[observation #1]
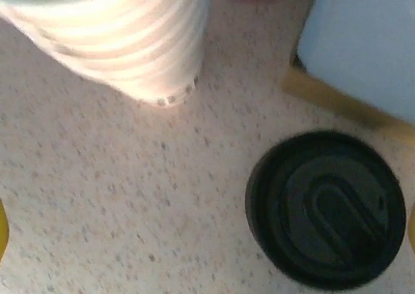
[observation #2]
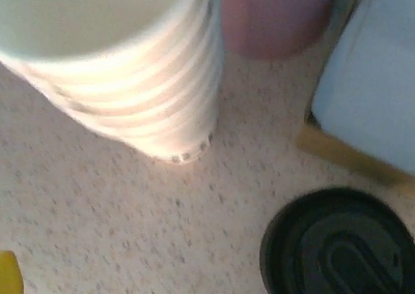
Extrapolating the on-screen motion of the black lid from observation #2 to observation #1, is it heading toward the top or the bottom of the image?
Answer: The top
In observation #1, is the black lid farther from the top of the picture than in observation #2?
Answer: No
